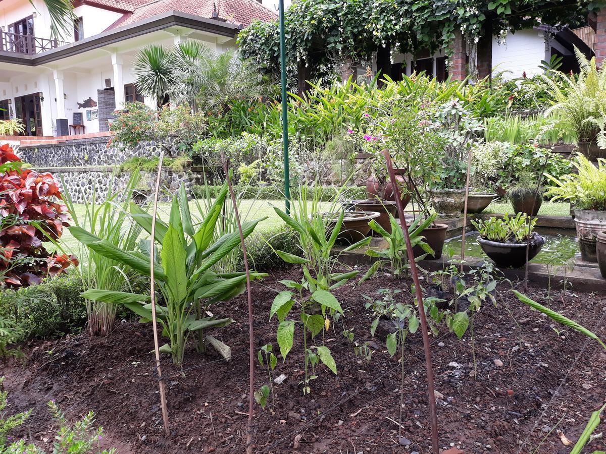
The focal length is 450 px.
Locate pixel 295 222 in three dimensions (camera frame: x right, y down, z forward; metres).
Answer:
(-0.04, -0.02, 2.28)

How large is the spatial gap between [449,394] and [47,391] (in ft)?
4.86

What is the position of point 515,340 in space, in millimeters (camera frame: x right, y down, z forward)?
(947, 504, 2006)

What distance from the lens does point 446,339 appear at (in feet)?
6.65

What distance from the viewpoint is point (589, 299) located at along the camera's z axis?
248 centimetres

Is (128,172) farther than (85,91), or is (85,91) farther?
(85,91)

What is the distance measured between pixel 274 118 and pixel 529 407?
8868mm

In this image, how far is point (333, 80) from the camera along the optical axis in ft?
32.9

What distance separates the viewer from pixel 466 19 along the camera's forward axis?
8656 millimetres

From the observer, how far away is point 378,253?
2.49 meters

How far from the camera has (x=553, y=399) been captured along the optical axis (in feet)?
5.11

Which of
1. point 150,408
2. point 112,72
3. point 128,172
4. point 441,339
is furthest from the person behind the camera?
point 112,72

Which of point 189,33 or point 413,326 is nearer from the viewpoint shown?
point 413,326

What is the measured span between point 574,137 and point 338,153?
3427mm

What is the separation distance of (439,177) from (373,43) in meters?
7.80

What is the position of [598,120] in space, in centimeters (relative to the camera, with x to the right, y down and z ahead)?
(270, -97, 412)

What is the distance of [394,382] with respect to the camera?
66.2 inches

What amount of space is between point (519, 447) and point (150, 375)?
130cm

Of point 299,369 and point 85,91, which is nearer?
point 299,369

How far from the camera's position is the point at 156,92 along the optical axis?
12.1 meters

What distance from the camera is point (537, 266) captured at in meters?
2.88

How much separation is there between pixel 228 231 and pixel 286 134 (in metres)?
1.18

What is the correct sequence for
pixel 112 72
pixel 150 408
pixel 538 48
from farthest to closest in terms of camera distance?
1. pixel 112 72
2. pixel 538 48
3. pixel 150 408
